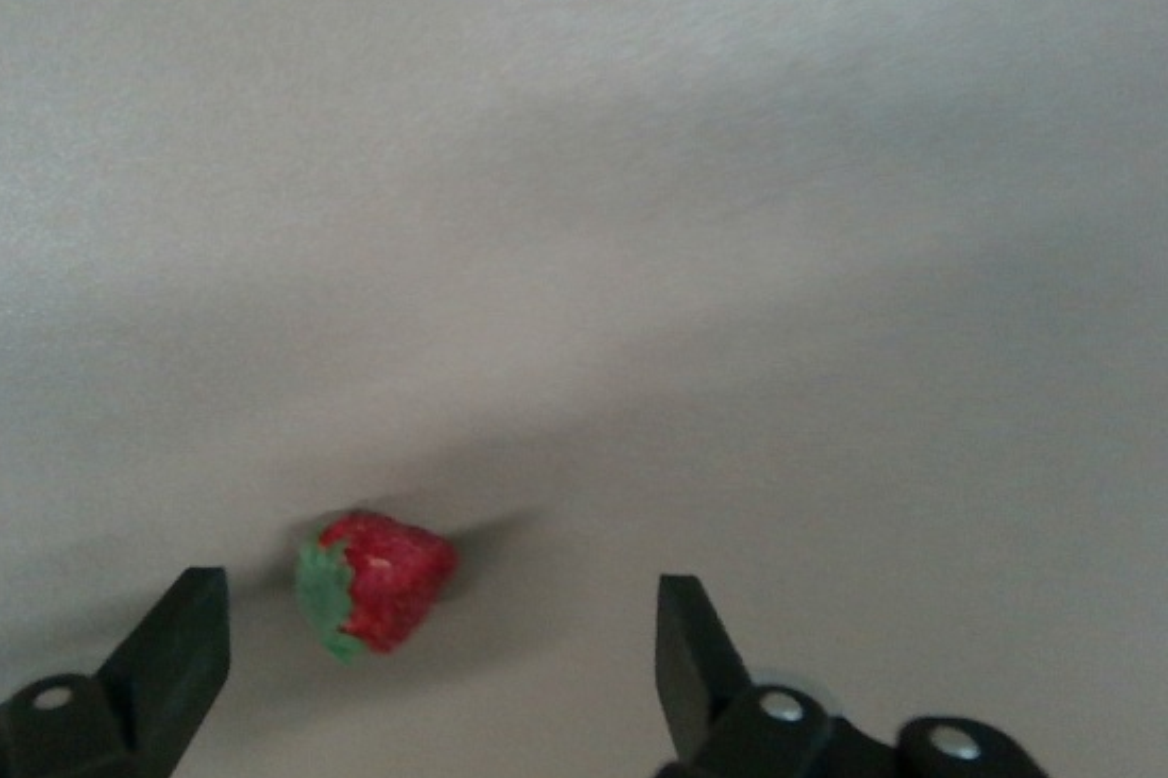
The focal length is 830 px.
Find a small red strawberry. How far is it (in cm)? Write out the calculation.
Location: (375, 572)
Endpoints: (323, 642), (402, 523)
Apparent size = sqrt((402 - 323)^2 + (642 - 523)^2) = 143 px
True size: about 3.0 cm
Depth = focal length * true size / apparent size = 830 * 3.0 / 143 = 17.4 cm
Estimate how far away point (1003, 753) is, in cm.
9.7
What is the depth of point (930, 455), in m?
0.212
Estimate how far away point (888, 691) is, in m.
0.223
